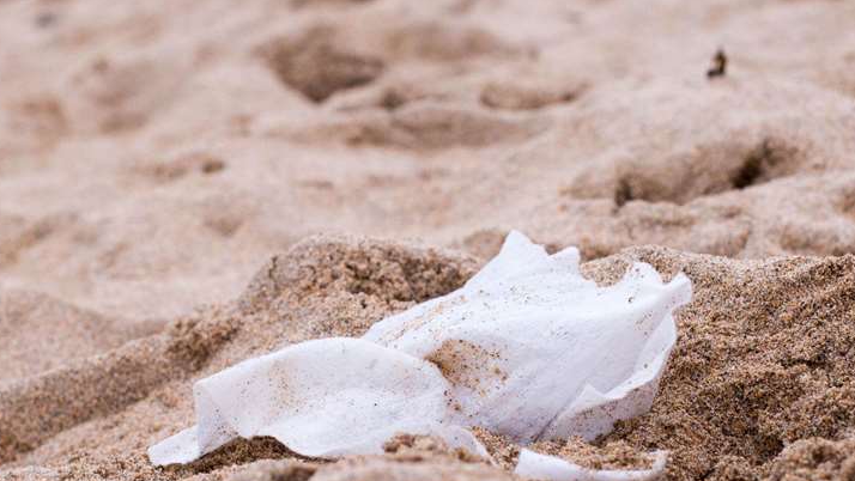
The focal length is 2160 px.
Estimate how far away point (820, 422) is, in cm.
49.3
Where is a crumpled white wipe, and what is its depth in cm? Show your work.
Pixel: (462, 369)
Edges: (152, 446), (675, 330)
Size in pixels = √((675 − 152)² + (446 − 330)²) = 536 px
Real size ≈ 13.0 cm
Depth = focal length × real size / size in pixels = 2160 × 13.0 / 536 = 52.4 cm
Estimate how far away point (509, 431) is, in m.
0.518
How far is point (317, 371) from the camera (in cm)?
52.4
